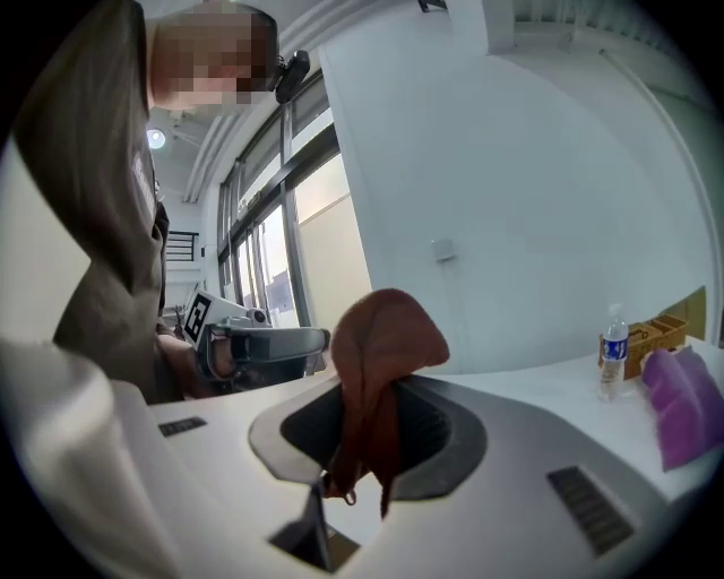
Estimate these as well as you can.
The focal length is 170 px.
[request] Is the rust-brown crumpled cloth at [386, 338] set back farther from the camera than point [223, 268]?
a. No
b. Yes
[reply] a. No
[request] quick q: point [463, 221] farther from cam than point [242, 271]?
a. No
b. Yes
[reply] a. No
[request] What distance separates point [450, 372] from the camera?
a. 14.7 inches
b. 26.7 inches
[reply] b. 26.7 inches
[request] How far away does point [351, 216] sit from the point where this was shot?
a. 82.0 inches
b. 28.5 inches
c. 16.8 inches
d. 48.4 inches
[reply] d. 48.4 inches
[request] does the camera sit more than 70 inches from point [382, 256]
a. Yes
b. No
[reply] b. No
